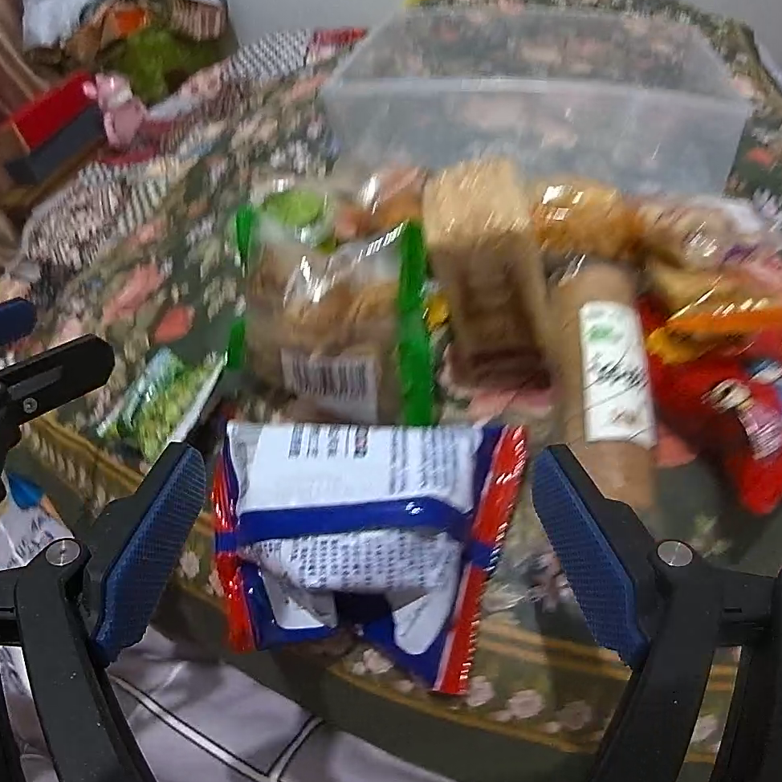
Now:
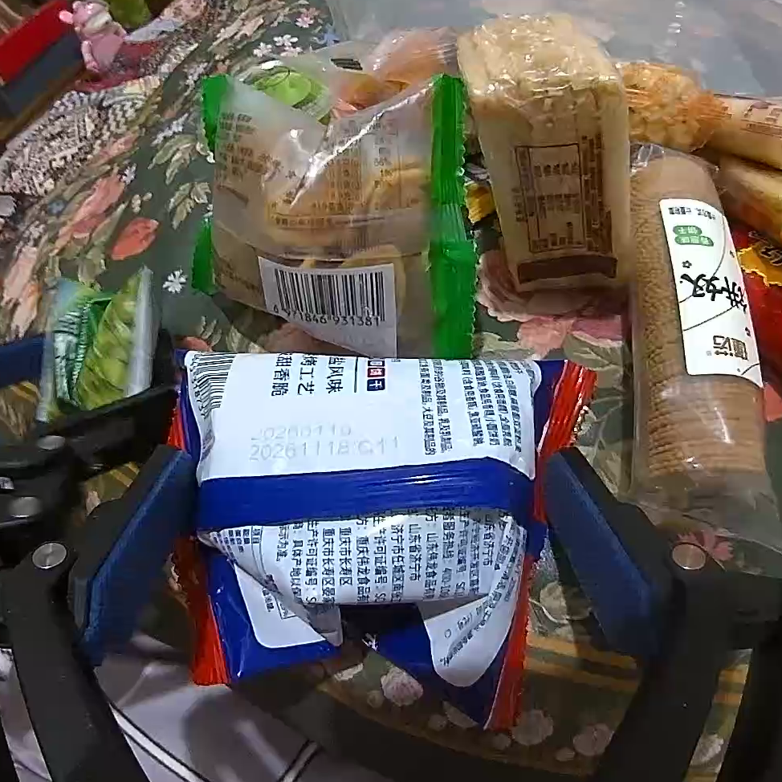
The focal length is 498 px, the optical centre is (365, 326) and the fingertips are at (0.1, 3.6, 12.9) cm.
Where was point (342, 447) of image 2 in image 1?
[334, 490]
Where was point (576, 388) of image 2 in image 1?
[512, 444]
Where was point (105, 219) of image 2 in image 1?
[147, 304]
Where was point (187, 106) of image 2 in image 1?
[213, 205]
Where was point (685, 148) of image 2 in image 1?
[610, 255]
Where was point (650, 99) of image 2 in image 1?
[578, 220]
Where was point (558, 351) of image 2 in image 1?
[498, 418]
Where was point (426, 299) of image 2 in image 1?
[397, 382]
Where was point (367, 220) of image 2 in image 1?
[355, 326]
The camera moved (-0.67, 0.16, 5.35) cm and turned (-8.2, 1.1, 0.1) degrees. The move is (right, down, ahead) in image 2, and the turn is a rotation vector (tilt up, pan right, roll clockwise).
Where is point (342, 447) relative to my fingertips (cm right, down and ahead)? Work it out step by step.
Same point in image 1: (334, 490)
Lens distortion: too large to triangulate
Estimated depth: about 9.6 cm
Right of the camera = (x - centre x) * depth / focal length = (342 - 365) * 9.6 / 498 = -0.4 cm
Down from the camera = (y - centre y) * depth / focal length = (447 - 326) * 9.6 / 498 = 2.3 cm
Offset = (right, down, depth) - fingertips = (-0.4, 2.3, 9.6) - (0.1, 3.6, 12.9) = (-0.5, -1.3, -3.3) cm
If I closed now, would that point be between the fingertips? no
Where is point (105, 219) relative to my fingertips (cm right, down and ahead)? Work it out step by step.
Same point in image 1: (147, 304)
Lens distortion: too large to triangulate
Estimated depth: about 23.9 cm
Right of the camera: about -14.1 cm
Down from the camera: about -5.8 cm
Offset = (right, down, depth) - fingertips = (-14.1, -5.8, 23.9) - (0.1, 3.6, 12.9) = (-14.2, -9.4, 11.0) cm
If I closed now, would that point be between the fingertips? no
